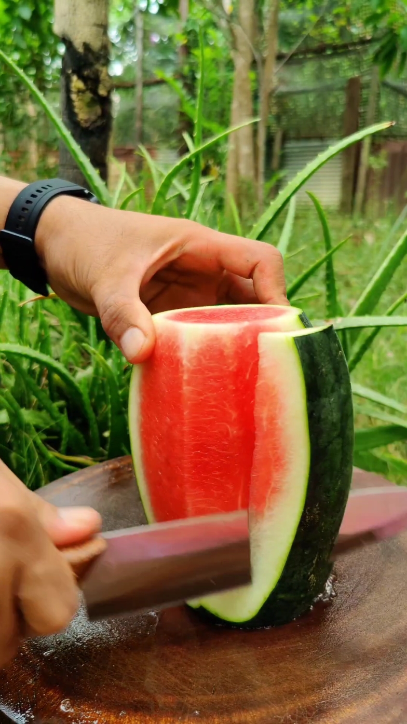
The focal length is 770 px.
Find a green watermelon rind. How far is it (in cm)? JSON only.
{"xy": [315, 488], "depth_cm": 51.1}
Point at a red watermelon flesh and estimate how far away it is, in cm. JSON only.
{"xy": [208, 412], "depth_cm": 52.4}
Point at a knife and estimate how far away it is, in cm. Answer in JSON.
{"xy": [161, 564], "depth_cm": 47.7}
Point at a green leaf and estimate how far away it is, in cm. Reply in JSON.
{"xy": [197, 132], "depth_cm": 89.5}
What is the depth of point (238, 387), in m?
0.528
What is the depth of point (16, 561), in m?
0.406
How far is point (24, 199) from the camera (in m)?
0.743
